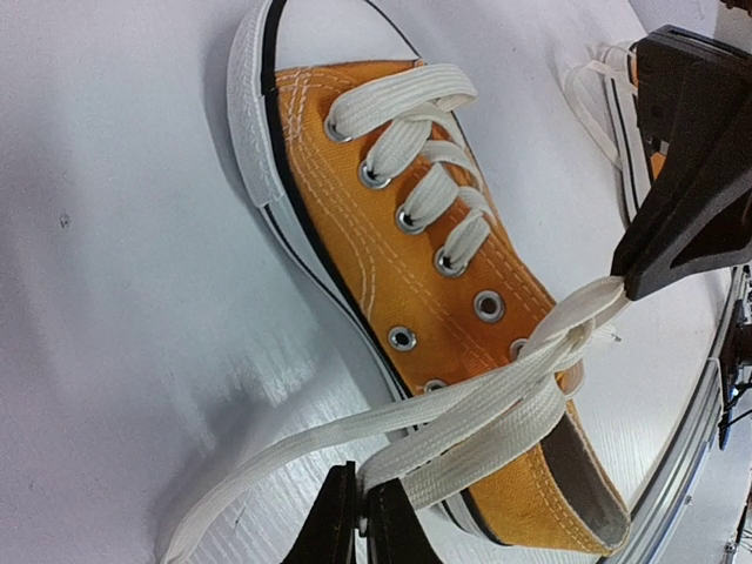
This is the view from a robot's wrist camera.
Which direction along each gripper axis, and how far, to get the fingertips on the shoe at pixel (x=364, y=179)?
Left by 0.001 m, up by 0.063 m, forward by 0.051 m

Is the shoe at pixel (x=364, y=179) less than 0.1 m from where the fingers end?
Yep

